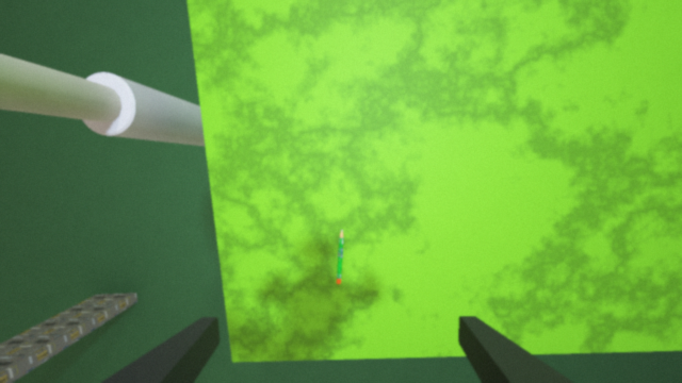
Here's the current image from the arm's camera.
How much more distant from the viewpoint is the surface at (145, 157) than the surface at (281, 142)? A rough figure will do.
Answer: 879 mm
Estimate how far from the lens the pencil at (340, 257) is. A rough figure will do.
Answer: 391 mm
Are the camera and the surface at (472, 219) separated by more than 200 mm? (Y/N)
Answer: Y
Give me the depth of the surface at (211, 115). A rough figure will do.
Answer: 381 mm
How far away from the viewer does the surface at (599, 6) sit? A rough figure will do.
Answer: 341 mm
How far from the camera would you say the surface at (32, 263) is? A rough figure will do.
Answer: 1355 mm
